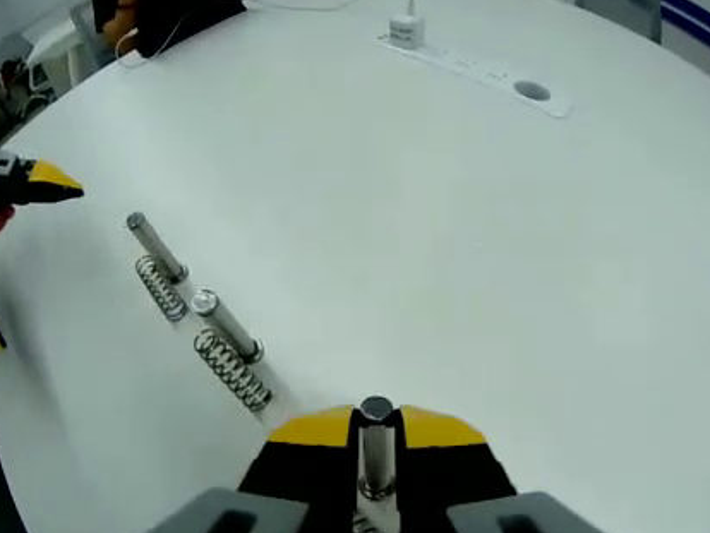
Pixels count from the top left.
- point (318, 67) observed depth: 14 in
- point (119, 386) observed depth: 7 in
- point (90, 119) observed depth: 15 in
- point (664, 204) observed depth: 9 in
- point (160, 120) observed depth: 13 in
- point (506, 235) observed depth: 9 in
